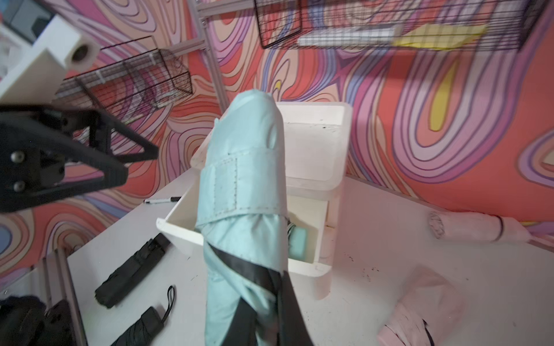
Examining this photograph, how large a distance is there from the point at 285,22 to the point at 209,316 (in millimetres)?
645

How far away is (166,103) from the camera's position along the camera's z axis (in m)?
0.583

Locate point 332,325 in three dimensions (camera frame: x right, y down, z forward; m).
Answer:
(0.122, 0.266, 0.360)

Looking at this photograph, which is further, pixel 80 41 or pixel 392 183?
pixel 392 183

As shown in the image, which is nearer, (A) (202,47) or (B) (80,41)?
(B) (80,41)

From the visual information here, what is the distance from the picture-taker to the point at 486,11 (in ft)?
1.032

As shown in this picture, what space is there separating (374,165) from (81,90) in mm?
849

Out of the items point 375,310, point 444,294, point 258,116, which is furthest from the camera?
point 375,310

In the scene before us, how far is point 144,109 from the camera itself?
64.6 centimetres

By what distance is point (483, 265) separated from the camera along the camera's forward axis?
1.284 feet

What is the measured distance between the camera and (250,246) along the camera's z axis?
0.088 m

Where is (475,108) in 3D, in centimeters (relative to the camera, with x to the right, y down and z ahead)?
(41.3, -11.9, 38.5)

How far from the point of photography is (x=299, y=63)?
0.583 meters

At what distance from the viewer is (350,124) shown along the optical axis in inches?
13.47

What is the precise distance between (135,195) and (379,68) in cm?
87.3

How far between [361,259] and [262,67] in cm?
62.2

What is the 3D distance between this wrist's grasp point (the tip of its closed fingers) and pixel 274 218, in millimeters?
29

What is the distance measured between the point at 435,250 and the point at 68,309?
851mm

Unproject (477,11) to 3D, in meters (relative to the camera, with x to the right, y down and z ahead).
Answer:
(0.348, -0.249, 0.320)

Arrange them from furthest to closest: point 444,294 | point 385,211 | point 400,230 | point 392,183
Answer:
point 392,183 → point 385,211 → point 400,230 → point 444,294

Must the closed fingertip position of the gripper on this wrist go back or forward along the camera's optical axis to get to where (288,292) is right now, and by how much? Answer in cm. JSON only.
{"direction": "back", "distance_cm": 1.7}

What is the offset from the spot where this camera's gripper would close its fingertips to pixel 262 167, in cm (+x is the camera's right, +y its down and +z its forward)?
(-0.3, -5.3, 0.9)

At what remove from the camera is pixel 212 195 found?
109mm

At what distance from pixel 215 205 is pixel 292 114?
0.358m

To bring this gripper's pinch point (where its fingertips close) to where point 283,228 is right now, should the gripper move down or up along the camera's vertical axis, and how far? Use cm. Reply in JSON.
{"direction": "up", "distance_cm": 2.4}

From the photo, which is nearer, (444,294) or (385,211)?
(444,294)

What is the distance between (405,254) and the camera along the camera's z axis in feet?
1.409
